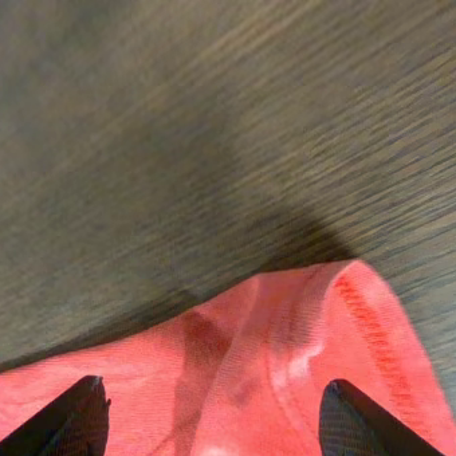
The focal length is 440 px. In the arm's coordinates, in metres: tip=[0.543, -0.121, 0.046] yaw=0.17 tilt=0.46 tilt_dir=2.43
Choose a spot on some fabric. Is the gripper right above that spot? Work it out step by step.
Fabric: at (227, 386)
Where the gripper would land: (243, 358)
Offset right in the image: about -0.003 m
Offset up in the image: about -0.009 m
Image right, in the arm's axes = (cos(yaw), sin(yaw)) = (cos(0.17), sin(0.17)) = (0.986, 0.169)
Image up, in the arm's axes = (-sin(yaw), cos(yaw)) = (-0.169, 0.986)
Move = offset right * image right + offset up * image up = -0.003 * (0.986, 0.169) + (-0.009) * (-0.169, 0.986) = (-0.001, -0.009) m
Target = tip + move = (0.543, -0.121) + (-0.001, -0.009) = (0.542, -0.130) m
Distance to move = sqrt((-0.001)^2 + (-0.009)^2) = 0.009 m
Lined up (within 0.02 m)? 0.009 < 0.02, so yes
